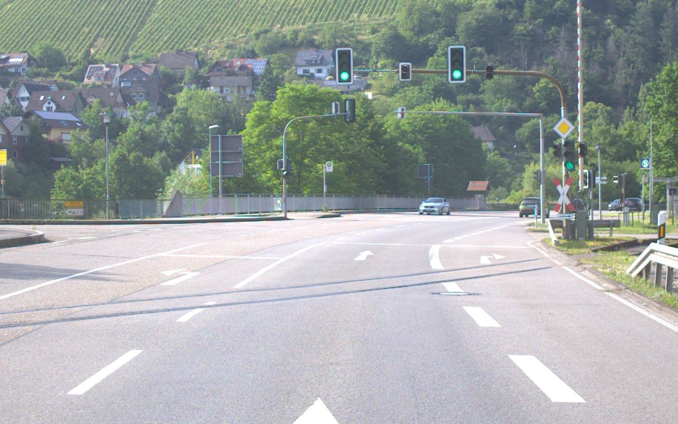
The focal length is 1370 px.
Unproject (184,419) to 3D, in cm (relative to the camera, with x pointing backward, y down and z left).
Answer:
(-956, 144, 108)

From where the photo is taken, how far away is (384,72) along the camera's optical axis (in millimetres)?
50050

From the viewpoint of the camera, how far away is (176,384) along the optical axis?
1122 centimetres

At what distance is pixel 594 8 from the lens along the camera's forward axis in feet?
167

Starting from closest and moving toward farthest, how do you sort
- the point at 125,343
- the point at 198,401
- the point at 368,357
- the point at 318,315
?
the point at 198,401, the point at 368,357, the point at 125,343, the point at 318,315

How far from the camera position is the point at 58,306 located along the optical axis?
1871cm

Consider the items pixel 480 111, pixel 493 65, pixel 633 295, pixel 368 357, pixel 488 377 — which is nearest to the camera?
pixel 488 377

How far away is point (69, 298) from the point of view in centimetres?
2041

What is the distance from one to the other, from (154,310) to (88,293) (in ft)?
11.1

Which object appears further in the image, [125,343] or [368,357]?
[125,343]

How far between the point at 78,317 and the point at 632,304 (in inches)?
339

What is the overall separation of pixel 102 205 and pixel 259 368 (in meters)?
51.8

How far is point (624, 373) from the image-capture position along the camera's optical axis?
12389 millimetres

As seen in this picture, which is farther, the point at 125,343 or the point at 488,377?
the point at 125,343

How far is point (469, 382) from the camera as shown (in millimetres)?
11589

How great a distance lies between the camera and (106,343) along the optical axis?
1410 cm

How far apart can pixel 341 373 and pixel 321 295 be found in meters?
10.0

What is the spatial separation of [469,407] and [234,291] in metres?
12.5

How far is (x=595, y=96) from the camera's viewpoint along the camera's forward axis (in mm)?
50588

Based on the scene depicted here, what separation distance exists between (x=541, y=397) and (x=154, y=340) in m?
5.15

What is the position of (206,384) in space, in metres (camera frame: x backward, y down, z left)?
(-11.20, 1.40, 1.09)

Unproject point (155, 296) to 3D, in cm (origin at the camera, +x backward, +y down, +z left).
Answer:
(-2106, 130, 283)

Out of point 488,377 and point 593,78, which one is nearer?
point 488,377
